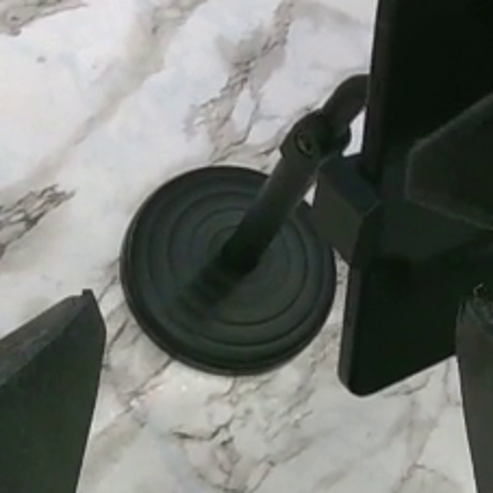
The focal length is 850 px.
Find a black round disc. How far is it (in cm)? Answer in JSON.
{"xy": [224, 322], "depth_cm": 42.3}
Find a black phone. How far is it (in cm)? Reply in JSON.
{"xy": [465, 16], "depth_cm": 22.2}
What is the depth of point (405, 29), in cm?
21.2
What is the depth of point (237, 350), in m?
0.421
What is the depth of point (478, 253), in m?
0.280
